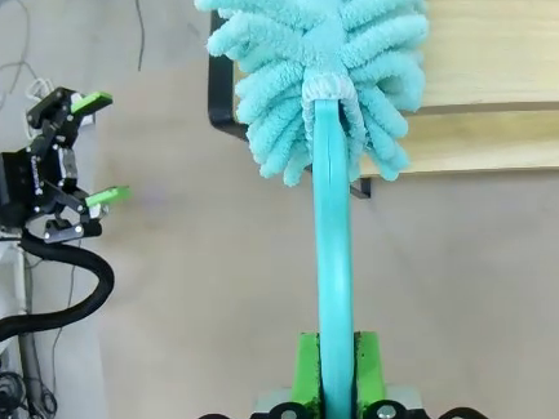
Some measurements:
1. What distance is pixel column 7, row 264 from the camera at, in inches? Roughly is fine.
About 72 in.
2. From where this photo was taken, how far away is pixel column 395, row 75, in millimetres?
About 118 mm.
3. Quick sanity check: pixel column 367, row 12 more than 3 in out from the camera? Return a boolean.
True
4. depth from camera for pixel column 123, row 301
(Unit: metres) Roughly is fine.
About 0.63 m.
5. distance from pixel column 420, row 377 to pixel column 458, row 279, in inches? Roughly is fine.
About 5 in.
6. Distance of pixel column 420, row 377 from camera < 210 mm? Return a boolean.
False
